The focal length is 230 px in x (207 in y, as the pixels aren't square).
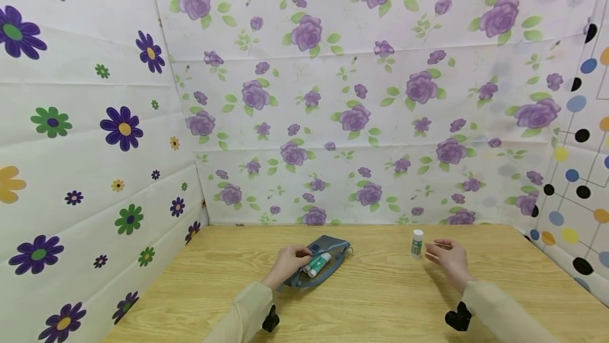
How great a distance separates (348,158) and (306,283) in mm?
396

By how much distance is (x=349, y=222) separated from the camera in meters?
0.772

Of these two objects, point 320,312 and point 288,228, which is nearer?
point 320,312

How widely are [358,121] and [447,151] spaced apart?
273 millimetres

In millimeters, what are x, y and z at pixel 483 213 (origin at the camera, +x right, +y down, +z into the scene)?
(543, 140, 716)

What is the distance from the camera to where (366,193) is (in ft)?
2.437

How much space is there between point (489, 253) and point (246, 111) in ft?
2.566

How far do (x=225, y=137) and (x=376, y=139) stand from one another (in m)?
0.448

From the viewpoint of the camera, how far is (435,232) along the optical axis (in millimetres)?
706

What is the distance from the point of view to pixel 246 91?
66.3cm

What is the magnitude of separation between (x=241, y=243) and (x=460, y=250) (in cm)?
58.1

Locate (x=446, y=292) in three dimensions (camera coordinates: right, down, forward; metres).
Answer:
(0.307, 0.292, 0.513)

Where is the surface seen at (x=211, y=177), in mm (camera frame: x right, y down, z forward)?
(-308, 18, 756)

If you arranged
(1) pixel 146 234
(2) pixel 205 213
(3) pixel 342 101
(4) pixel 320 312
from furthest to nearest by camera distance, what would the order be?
(2) pixel 205 213 → (3) pixel 342 101 → (1) pixel 146 234 → (4) pixel 320 312

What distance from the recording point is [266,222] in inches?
31.69

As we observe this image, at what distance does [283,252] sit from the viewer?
53.5 centimetres

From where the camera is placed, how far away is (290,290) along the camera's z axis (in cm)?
55.1

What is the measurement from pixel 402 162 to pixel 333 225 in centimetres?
31.3

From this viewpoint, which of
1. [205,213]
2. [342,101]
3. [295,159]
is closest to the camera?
[342,101]

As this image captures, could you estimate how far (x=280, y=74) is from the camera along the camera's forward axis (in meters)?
0.646

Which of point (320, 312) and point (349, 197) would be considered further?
point (349, 197)

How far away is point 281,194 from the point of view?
29.95 inches

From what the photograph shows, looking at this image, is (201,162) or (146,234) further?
(201,162)
